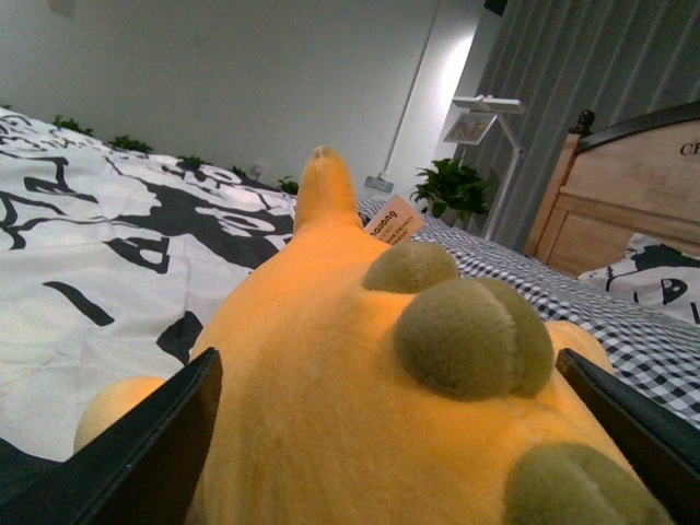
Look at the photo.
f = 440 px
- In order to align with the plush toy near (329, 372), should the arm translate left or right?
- Left
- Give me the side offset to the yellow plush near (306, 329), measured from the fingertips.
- Left 1.7 centimetres
